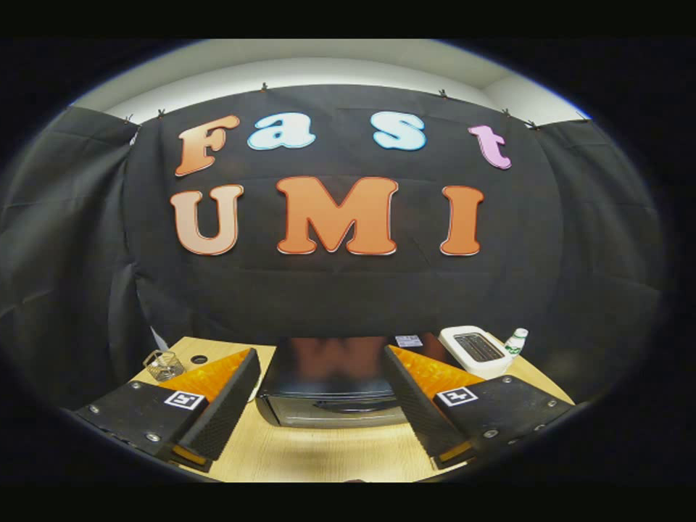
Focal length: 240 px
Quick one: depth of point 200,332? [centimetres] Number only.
85.1
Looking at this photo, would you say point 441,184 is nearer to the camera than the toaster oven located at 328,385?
No
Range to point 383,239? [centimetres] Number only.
80.8
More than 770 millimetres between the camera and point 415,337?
No
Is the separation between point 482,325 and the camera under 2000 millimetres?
Yes
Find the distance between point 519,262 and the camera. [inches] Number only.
32.4
